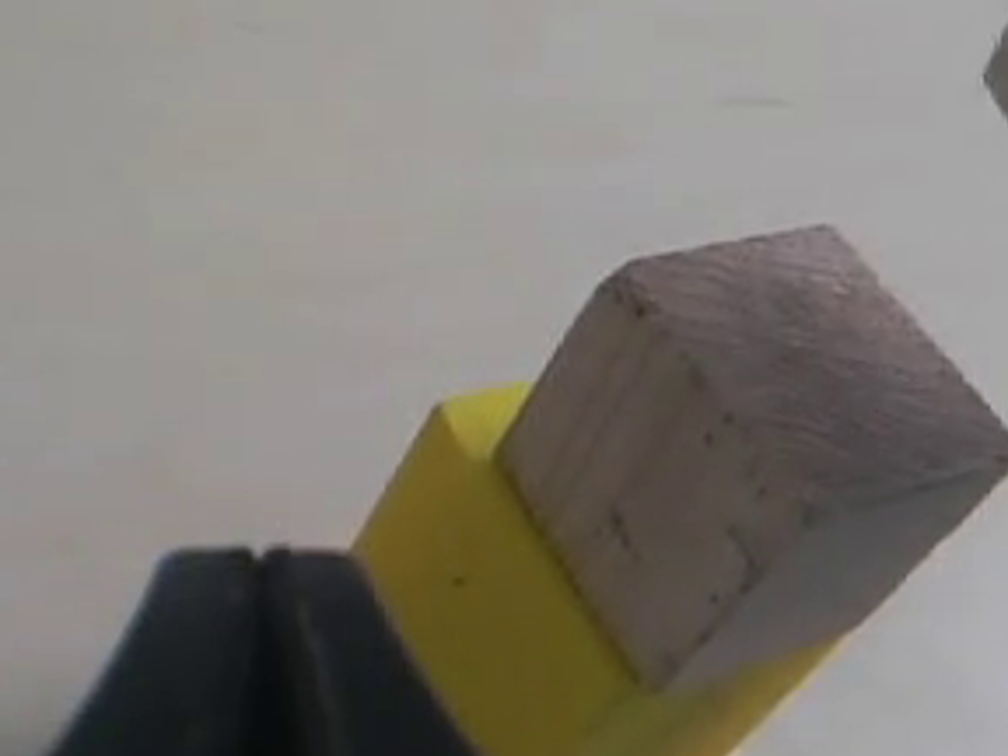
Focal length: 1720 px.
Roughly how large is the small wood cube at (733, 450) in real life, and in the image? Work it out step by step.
Real span ≈ 6.9 cm
Opposite edges: (578, 584), (902, 306)
Apparent span = √((902 − 578)² + (584 − 306)²) = 427 px
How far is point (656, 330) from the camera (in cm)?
26.2
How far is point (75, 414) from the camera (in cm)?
46.1
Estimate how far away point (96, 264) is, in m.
0.50
